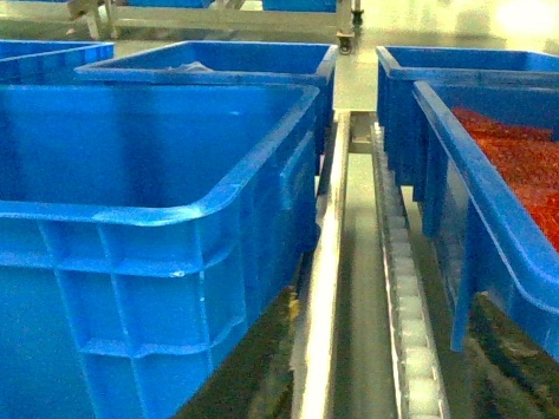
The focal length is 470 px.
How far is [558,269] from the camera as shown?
17.3 cm

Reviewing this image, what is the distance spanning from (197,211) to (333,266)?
28.2 centimetres

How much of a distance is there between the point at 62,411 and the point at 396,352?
252 mm

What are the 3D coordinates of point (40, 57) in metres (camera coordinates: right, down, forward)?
(-0.375, -0.242, 0.774)

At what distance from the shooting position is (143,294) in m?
0.226

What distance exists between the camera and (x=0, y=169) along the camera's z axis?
0.607 meters

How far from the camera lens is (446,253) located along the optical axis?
1.443 ft

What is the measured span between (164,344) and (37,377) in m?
0.083

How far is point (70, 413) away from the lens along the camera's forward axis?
278 millimetres

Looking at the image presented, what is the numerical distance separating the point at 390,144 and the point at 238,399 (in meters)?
0.703

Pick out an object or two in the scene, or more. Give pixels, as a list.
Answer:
- blue crate [553,256]

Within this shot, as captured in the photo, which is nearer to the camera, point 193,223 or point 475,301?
point 475,301

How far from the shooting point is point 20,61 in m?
0.728

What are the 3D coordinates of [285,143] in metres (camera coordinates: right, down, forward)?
(0.005, -0.047, 0.334)

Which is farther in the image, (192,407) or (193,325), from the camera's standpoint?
(193,325)

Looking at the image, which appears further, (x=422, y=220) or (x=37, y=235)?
(x=422, y=220)

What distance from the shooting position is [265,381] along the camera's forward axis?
74mm

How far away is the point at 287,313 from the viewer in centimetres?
8.9
